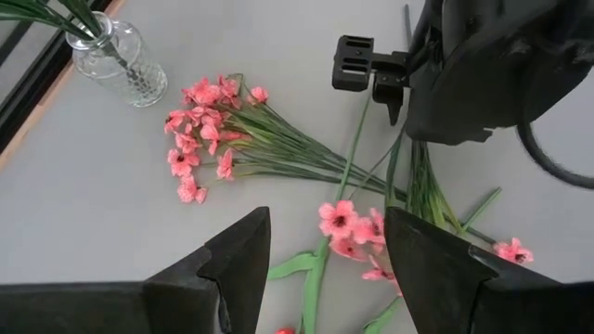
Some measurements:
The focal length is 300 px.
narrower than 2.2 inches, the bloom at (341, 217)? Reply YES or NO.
YES
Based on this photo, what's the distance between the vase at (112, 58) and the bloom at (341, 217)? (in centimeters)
28.2 centimeters
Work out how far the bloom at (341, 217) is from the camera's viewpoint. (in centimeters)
30.2 centimeters
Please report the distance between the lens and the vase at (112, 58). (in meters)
0.303 meters
